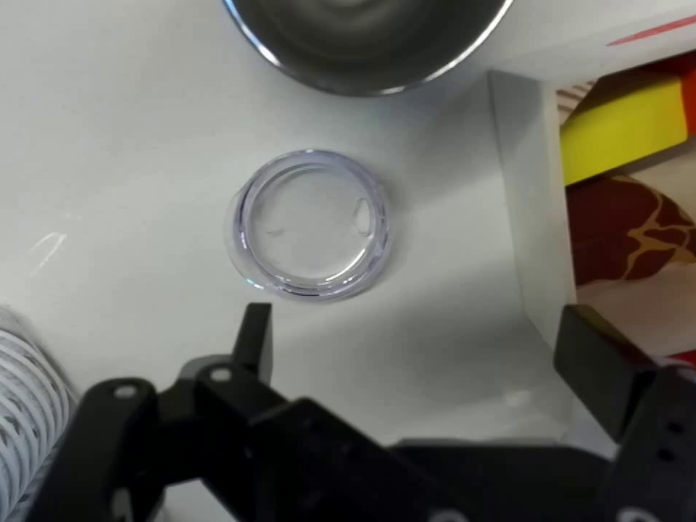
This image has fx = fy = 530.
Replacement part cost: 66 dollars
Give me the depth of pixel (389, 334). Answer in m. 0.30
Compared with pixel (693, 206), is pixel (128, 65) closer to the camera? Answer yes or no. Yes
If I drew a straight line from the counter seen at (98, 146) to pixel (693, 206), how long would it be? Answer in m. 0.29
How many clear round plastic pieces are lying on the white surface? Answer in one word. One
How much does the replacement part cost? The replacement part costs 66 dollars.
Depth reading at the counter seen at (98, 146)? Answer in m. 0.25
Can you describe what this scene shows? A black gripper is held over a glossy white surface with a clear round plastic piece lying on it. The rim of a metal container is at the top, and an open white box with colorful contents is on the right. Part of a white, ridged object shows at the lower left.
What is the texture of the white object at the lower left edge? It has a series of curved ridges.
